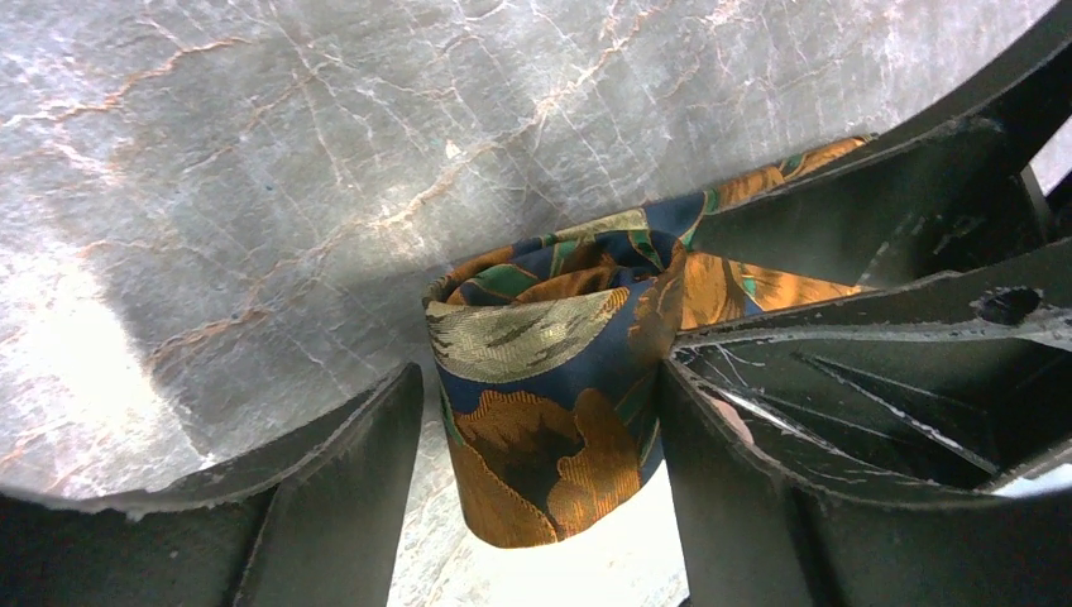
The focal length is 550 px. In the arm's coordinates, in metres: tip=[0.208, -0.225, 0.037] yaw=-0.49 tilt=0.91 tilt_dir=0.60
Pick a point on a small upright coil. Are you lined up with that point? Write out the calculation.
Small upright coil: pixel (544, 392)
Spot straight below the gripper: (537, 373)
Error right in the picture ≈ -0.014 m
Error up in the picture ≈ 0.003 m
Picture right, in the arm's axes = (cos(yaw), sin(yaw)) = (cos(-0.49), sin(-0.49)) = (0.882, -0.471)
Picture up, in the arm's axes = (-sin(yaw), cos(yaw)) = (0.471, 0.882)
Move = error right · picture right + error up · picture up = -0.014 · (0.882, -0.471) + 0.003 · (0.471, 0.882) = (-0.011, 0.009) m
Goal = tip + move = (0.208, -0.225) + (-0.011, 0.009) = (0.197, -0.216) m
Length of the move = √((-0.011)² + 0.009²) = 0.014 m
Lined up (within 0.02 m)? 0.014 < 0.02, so yes
